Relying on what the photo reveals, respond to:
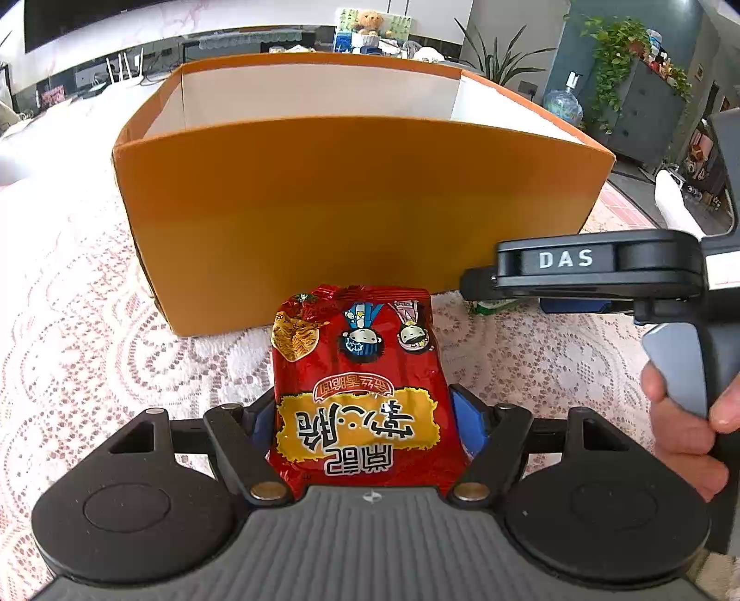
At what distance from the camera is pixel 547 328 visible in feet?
0.726

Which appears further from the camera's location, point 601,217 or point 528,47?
point 528,47

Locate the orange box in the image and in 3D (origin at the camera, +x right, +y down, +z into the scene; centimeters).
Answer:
(361, 208), at (-0.5, -4.5, 15.0)

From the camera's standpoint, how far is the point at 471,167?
15.3 cm

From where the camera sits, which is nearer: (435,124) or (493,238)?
(435,124)

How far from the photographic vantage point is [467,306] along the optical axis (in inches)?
8.79

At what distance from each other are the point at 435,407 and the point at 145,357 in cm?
15.6

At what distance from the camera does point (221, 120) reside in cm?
26.2

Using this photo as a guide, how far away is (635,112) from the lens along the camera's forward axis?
5.813 feet

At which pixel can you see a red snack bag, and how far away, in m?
(356, 383), 0.131 m

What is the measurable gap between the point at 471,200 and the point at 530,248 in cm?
6.3

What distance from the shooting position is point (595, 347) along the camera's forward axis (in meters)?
0.217

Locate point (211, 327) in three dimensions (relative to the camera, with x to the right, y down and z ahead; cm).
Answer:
(-8.7, 1.0, 17.4)

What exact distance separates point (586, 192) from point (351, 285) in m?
0.178

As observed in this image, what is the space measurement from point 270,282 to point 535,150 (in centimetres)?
15.5

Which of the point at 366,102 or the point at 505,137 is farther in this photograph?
the point at 366,102

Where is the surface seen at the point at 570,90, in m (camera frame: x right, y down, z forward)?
(1.375, -1.509, 1.730)

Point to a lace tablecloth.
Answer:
(93, 347)

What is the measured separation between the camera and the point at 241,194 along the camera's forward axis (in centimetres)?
12.4

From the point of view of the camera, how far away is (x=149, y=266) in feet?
0.422
